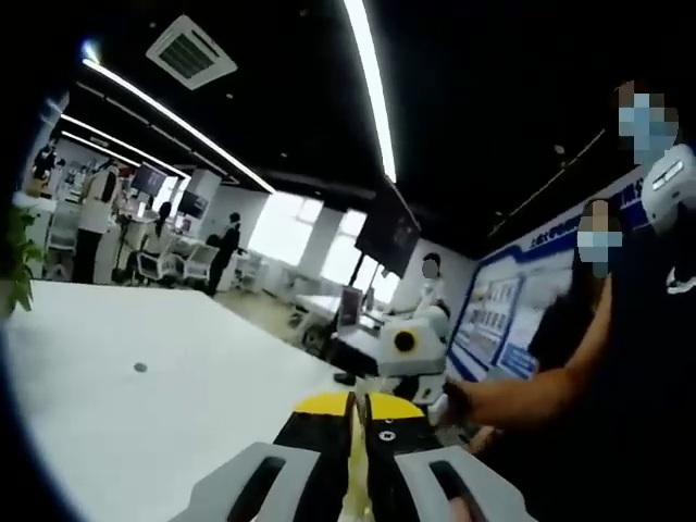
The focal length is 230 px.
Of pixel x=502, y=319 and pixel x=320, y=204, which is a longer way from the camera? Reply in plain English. Seen from the camera, of pixel x=502, y=319 and pixel x=320, y=204 the further one is pixel x=320, y=204.
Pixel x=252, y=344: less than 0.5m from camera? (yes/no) No.
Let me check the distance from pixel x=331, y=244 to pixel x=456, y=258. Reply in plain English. The distance of pixel x=331, y=244 from pixel x=456, y=258 is about 2.76m.
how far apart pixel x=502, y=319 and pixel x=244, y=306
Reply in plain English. As the crow flies, pixel x=502, y=319 to pixel x=244, y=306 is 3.87m.
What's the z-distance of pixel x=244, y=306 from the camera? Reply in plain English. The range from the camera to pixel x=244, y=306 is 3.55m.
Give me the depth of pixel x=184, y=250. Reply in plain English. Along the camera's viewing axis, pixel x=184, y=250 is 2.66m out.
